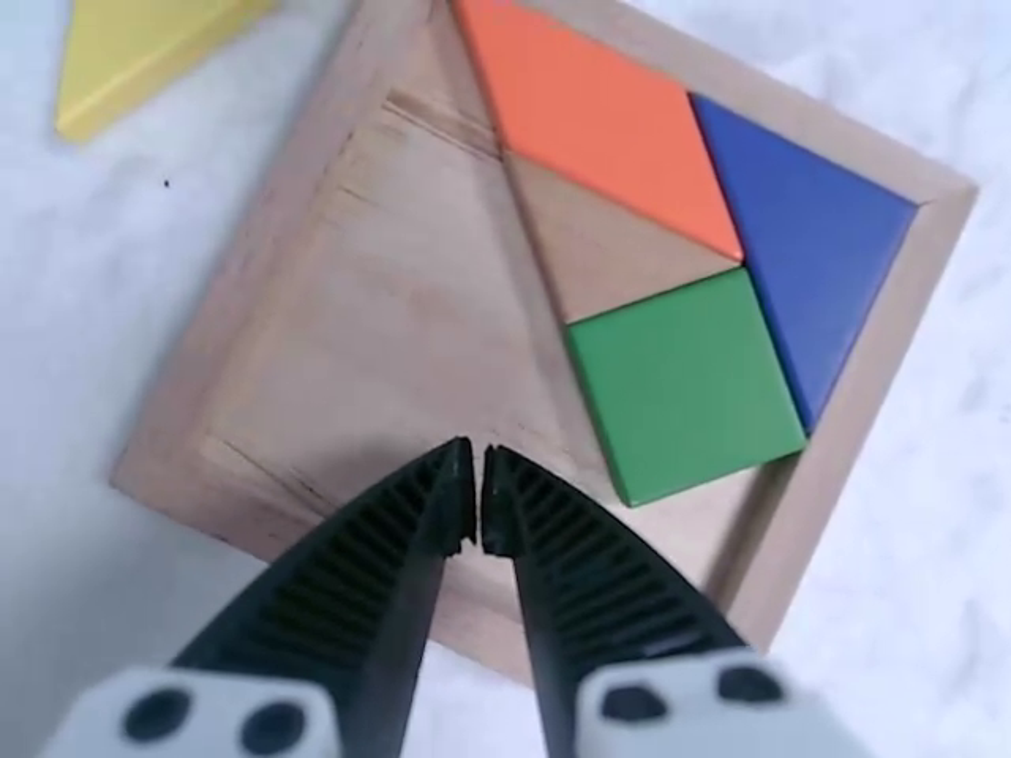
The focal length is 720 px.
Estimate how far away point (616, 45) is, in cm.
13.6
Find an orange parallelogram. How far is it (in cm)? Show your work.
Location: (601, 119)
Edge pixels: (574, 181), (633, 62)
Apparent size = sqrt((633 - 574)^2 + (181 - 62)^2) = 133 px
Real size ≈ 2.5 cm
Distance = focal length * real size / apparent size = 720 * 2.5 / 133 = 13.5 cm
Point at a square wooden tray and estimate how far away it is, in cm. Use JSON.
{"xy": [218, 338], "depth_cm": 13.5}
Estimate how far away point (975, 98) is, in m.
0.143
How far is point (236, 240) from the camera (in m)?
0.135
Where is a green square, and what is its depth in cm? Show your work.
Location: (687, 381)
Edge pixels: (653, 295), (716, 477)
Apparent size = sqrt((716 - 653)^2 + (477 - 295)^2) = 193 px
Real size ≈ 3.5 cm
Distance = focal length * real size / apparent size = 720 * 3.5 / 193 = 13.1 cm
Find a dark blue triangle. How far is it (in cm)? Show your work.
Location: (806, 255)
Edge pixels: (748, 266), (917, 209)
Apparent size = sqrt((917 - 748)^2 + (266 - 209)^2) = 178 px
Real size ≈ 3.4 cm
Distance = focal length * real size / apparent size = 720 * 3.4 / 178 = 13.8 cm
